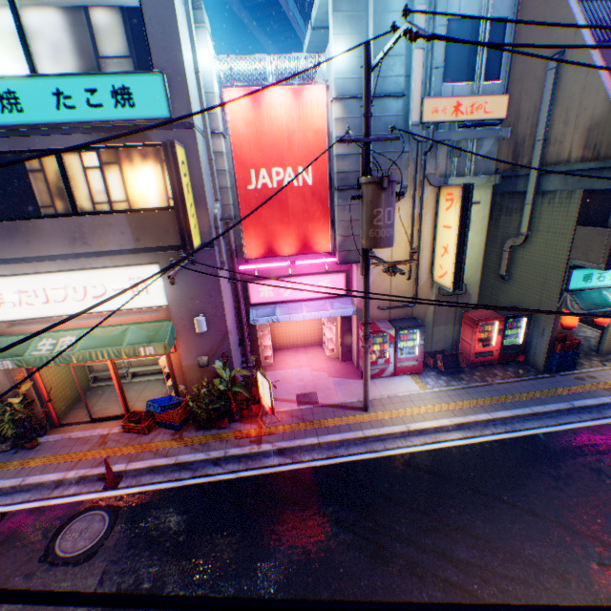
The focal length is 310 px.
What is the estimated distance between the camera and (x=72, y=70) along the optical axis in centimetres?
754

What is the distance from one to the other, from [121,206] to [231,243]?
10.6 feet

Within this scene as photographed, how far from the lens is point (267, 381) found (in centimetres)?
925

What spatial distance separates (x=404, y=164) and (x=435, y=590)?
11.0 meters

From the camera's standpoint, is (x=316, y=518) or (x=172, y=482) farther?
(x=172, y=482)

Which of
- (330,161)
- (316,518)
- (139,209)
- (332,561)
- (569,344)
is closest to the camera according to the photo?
(332,561)

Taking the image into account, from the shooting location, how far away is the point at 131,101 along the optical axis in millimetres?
7316

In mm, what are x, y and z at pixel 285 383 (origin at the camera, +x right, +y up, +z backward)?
(-771, -3066, -12039)

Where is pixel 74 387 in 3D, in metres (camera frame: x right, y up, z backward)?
(-8.85, -3.13, -11.73)

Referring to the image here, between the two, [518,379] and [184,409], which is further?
[518,379]

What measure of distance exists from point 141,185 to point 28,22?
4047 millimetres

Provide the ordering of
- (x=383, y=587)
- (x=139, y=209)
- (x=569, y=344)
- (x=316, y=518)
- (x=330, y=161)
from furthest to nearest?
1. (x=569, y=344)
2. (x=330, y=161)
3. (x=139, y=209)
4. (x=316, y=518)
5. (x=383, y=587)

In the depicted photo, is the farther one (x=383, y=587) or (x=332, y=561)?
(x=332, y=561)

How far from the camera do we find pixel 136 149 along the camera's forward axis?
8250mm

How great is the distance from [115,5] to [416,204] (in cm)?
980

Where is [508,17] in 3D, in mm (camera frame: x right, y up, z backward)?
(6158, 8737, -9273)

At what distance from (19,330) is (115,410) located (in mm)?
3991

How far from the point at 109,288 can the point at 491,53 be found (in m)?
13.7

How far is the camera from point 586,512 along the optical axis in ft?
22.6

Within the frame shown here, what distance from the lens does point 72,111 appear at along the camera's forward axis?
23.8ft

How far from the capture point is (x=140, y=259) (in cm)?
859

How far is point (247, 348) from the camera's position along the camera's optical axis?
11.5 meters

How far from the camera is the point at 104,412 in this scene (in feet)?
36.1
